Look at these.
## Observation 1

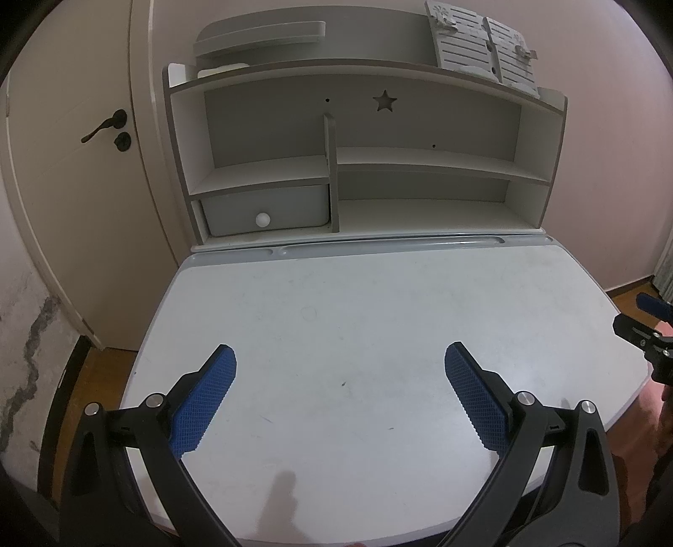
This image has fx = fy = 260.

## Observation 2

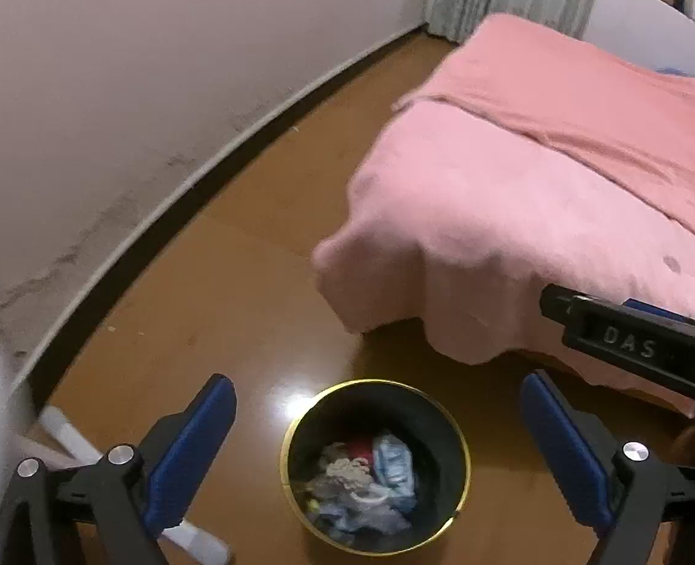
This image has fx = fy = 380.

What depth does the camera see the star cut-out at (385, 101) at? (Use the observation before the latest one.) 42.6 centimeters
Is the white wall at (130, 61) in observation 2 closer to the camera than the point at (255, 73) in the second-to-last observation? No
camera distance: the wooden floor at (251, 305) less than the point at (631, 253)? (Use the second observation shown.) No
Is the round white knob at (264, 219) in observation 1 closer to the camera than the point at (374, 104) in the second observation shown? Yes
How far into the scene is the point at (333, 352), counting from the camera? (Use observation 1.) 26.7 centimeters
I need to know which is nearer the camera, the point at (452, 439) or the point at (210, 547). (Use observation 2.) The point at (452, 439)
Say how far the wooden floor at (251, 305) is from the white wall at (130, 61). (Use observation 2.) 60.2 centimeters
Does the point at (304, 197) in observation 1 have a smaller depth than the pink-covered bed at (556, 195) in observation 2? Yes
